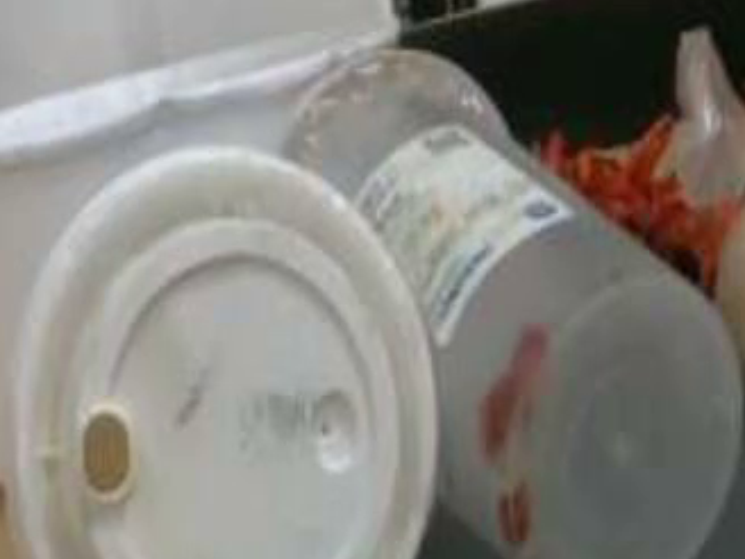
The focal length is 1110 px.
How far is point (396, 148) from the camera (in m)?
0.288
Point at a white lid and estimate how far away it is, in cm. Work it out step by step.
Position in the image: (228, 382)
Opposite edges: (15, 426), (437, 445)
Apparent span = √((437 - 15)² + (445 - 426)²) = 422 px
Real span ≈ 8.5 cm
Depth = focal length × real span / apparent span = 1110 × 8.5 / 422 = 22.4 cm
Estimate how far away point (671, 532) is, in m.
0.236
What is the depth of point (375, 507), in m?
0.223
